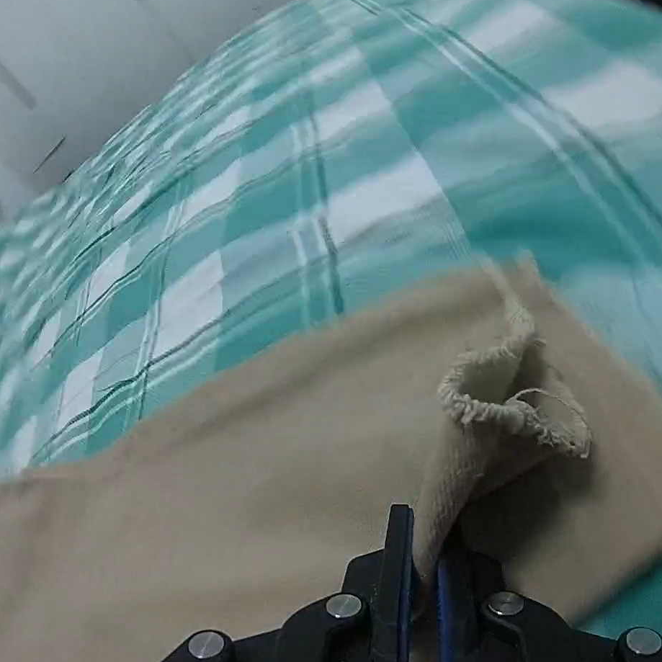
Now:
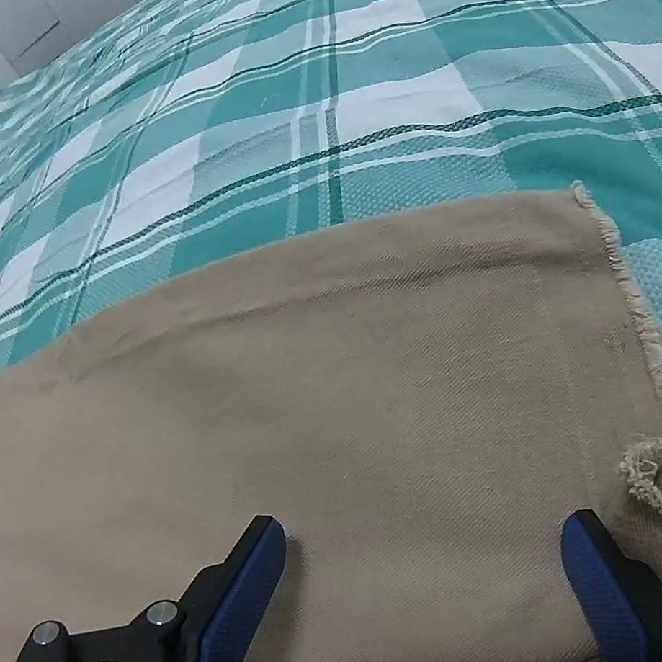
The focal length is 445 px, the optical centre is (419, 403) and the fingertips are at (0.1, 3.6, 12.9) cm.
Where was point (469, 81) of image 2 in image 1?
[429, 161]
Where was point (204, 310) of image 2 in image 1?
[246, 393]
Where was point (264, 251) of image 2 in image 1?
[288, 343]
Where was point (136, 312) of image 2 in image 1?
[192, 404]
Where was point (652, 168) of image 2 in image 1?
[589, 205]
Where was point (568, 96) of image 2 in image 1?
[512, 155]
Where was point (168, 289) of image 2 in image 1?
[215, 383]
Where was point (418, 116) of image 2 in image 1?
[392, 205]
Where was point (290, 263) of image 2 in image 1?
[310, 348]
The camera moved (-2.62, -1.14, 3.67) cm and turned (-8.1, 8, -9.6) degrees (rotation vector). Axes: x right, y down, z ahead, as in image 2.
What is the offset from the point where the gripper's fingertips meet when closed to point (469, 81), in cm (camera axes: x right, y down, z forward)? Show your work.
Match in image 1: (429, 161)
Lens distortion: too large to triangulate
Depth ≈ 20.1 cm
Right of the camera ≈ 2.8 cm
Down from the camera ≈ -18.1 cm
Offset = (right, down, depth) − fingertips = (2.8, -18.1, 20.1) − (0.1, 3.6, 12.9) = (2.7, -21.7, 7.2) cm
Between the fingers? no
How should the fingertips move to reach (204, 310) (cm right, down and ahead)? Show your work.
Match in image 1: (246, 393)
Lens distortion: too large to triangulate
Depth ≈ 15.1 cm
Right of the camera ≈ -8.1 cm
Down from the camera ≈ -3.5 cm
Offset = (right, down, depth) − fingertips = (-8.1, -3.5, 15.1) − (0.1, 3.6, 12.9) = (-8.2, -7.1, 2.2) cm
Between the fingers? no
